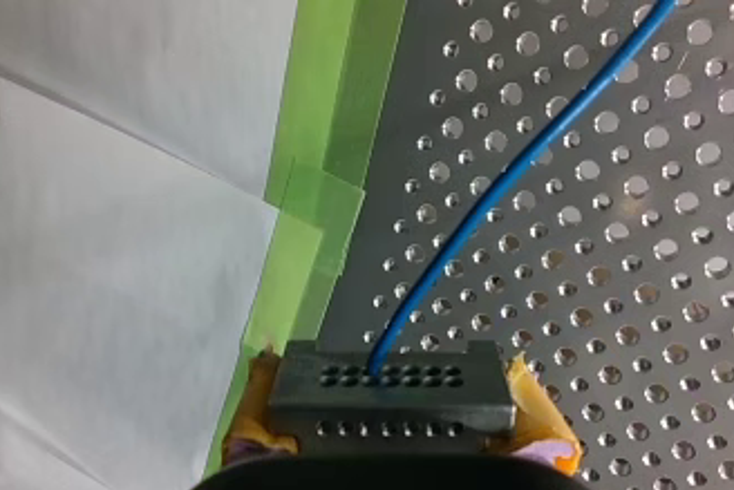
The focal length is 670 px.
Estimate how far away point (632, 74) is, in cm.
26.1
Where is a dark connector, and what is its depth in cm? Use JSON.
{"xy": [390, 388], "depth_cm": 12.0}
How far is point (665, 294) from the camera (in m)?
0.28
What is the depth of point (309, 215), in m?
0.33
